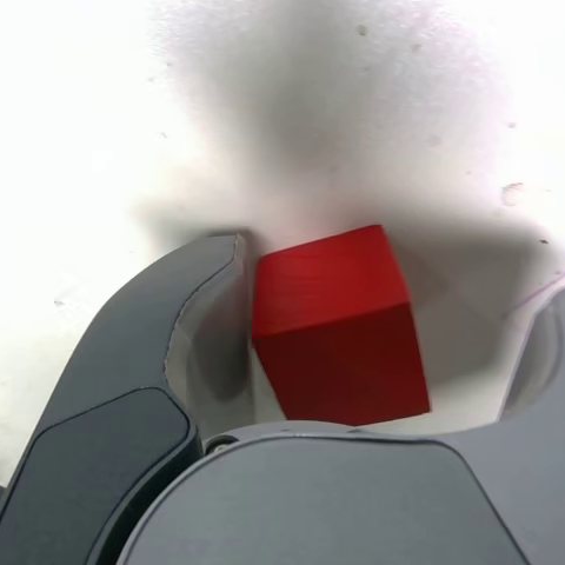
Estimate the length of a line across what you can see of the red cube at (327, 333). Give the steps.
Physical span ≈ 3.8 cm
Endpoints: (254, 347), (412, 317)
Span in the image = √((412 - 254)² + (347 - 317)²) = 161 px
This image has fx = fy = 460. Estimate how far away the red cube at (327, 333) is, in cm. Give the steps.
Distance from the camera = focal length · physical span / span in the image = 460 · 3.8 / 161 = 10.9 cm
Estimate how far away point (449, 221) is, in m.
0.138
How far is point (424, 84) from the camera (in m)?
0.117
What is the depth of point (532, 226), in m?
0.136
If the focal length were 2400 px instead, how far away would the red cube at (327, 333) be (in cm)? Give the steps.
Distance from the camera = focal length · physical span / span in the image = 2400 · 3.8 / 161 = 56.6 cm
